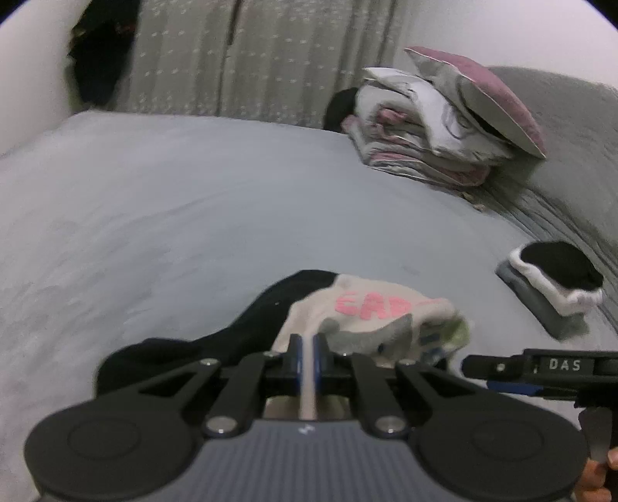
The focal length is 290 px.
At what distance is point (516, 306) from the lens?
0.391 metres

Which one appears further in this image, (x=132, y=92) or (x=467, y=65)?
(x=132, y=92)

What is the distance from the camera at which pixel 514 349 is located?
30.2 cm

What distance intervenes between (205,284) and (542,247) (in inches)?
21.35

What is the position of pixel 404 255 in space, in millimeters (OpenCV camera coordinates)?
(154, -25, 436)

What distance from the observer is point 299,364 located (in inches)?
3.94

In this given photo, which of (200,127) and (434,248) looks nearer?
(434,248)

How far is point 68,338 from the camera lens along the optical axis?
0.190 meters

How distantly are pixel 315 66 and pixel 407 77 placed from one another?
1.317 metres

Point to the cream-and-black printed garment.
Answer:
(370, 312)

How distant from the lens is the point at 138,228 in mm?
350

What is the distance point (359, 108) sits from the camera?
99.8 cm

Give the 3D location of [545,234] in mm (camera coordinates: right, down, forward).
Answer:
(727, -111, 648)

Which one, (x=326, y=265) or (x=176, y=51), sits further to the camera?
(x=176, y=51)

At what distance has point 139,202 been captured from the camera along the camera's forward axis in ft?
1.332

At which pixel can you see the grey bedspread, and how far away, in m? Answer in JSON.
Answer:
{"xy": [193, 216], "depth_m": 0.402}

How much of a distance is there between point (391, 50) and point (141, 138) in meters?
2.125

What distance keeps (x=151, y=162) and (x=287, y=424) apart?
0.684m

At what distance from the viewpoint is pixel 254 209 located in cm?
45.8
